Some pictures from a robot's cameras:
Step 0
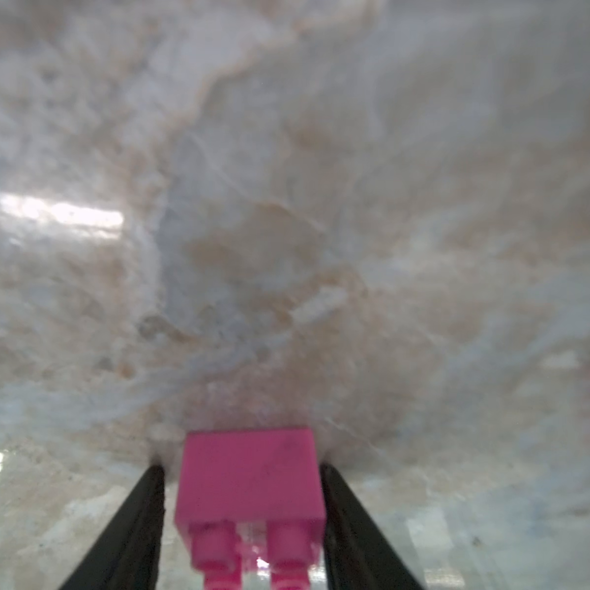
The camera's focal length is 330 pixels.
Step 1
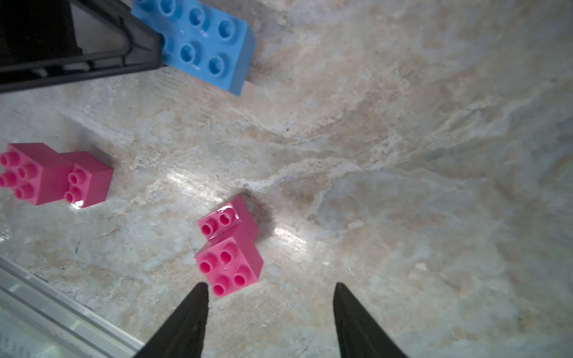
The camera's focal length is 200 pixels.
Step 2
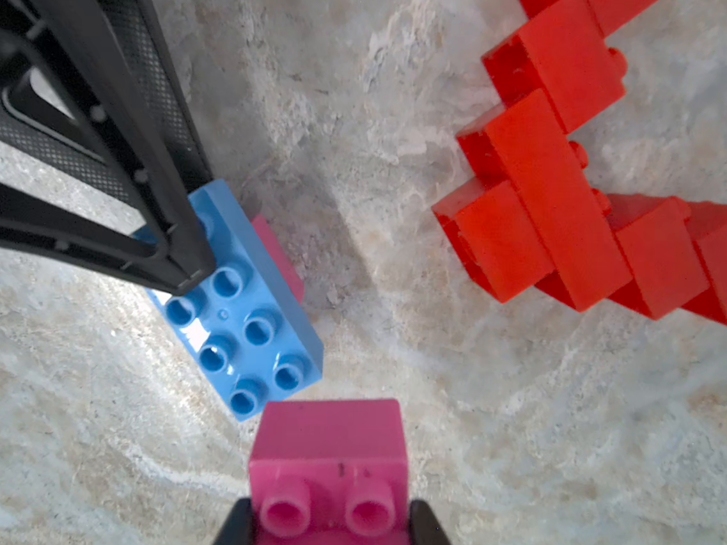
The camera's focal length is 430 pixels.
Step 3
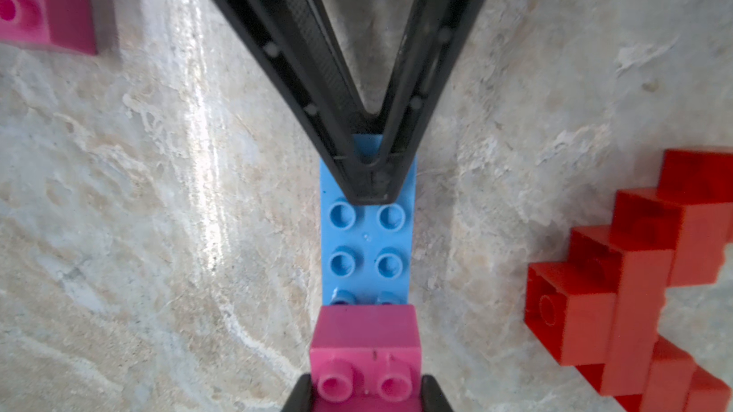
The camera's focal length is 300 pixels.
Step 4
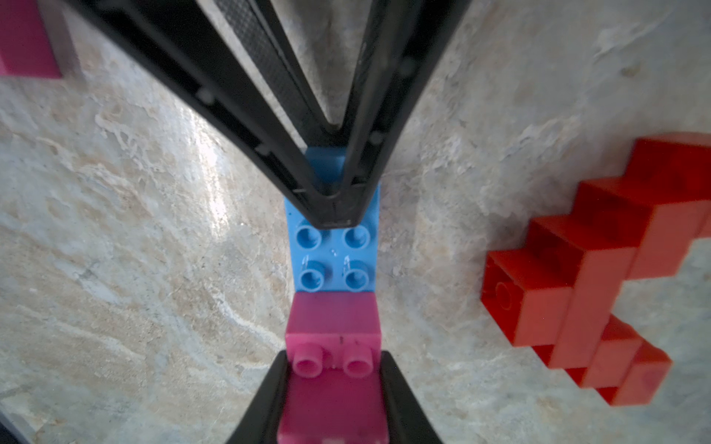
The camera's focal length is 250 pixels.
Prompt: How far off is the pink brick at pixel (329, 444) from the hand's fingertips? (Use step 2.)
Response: Close to 0.8 inches.

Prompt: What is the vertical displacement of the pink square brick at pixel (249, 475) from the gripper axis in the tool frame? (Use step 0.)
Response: About 0.7 inches up.

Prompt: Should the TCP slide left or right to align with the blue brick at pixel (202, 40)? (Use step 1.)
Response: Left, judging by the image.

